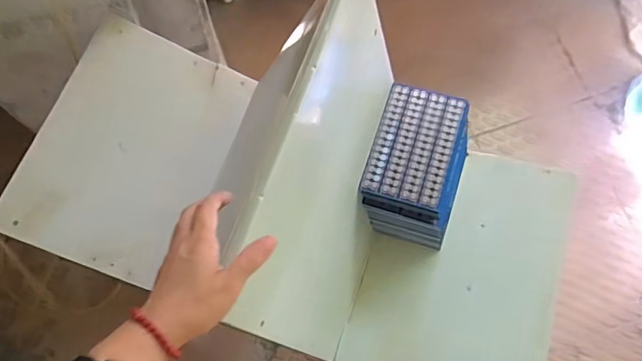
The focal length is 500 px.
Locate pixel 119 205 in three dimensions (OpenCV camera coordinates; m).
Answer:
(-0.345, 0.044, 0.845)

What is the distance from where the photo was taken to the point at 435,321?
2.636 ft

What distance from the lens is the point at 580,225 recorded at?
4.503 feet

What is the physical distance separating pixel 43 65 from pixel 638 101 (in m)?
1.576

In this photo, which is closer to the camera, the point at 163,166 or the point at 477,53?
the point at 163,166

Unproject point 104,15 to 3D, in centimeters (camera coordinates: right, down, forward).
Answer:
(-39.7, -30.0, 91.8)

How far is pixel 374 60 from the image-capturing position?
2.257 ft

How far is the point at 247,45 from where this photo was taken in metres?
1.580

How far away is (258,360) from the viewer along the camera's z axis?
1202 millimetres

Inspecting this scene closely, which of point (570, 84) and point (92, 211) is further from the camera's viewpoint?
point (570, 84)

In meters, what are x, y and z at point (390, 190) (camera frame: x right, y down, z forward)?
(0.099, 0.016, 0.723)

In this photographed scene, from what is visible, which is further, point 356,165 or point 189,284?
point 356,165

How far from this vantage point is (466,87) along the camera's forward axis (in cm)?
157.6

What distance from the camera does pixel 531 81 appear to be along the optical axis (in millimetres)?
1558

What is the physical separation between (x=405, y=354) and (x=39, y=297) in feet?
2.952

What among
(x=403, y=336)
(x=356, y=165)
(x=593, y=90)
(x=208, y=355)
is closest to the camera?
(x=356, y=165)

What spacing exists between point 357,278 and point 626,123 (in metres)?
1.189

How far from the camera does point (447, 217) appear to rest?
2.810ft

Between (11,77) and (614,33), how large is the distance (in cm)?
165.6

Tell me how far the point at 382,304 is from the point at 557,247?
11.21 inches

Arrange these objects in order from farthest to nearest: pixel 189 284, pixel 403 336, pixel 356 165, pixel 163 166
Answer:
pixel 163 166, pixel 403 336, pixel 356 165, pixel 189 284

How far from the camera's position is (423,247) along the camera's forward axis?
84.1 centimetres

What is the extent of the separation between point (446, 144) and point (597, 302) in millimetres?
880
